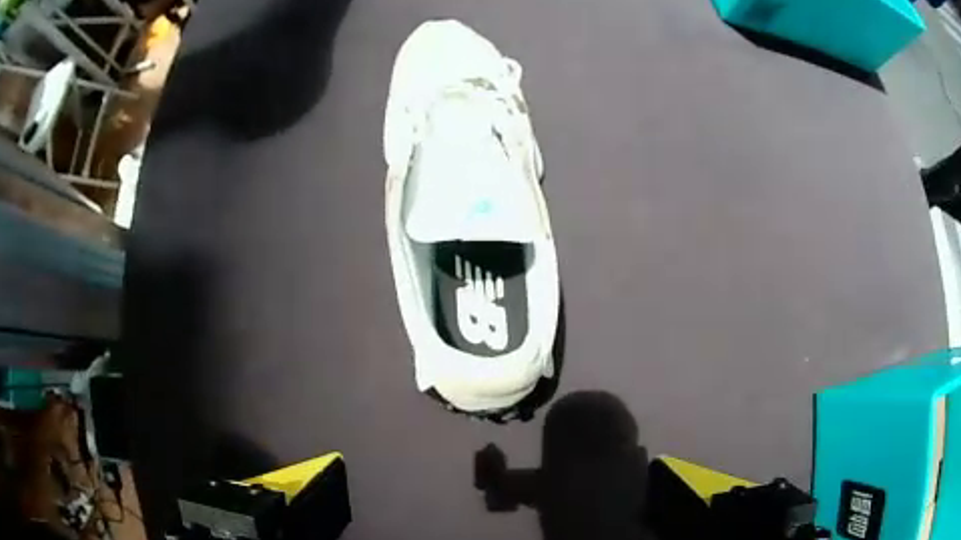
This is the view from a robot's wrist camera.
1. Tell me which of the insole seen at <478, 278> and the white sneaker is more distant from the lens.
I'd go with the insole.
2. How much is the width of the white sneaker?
Just about 8.5 centimetres.
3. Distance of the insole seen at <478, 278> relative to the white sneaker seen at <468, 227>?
The distance is about 6.0 centimetres.
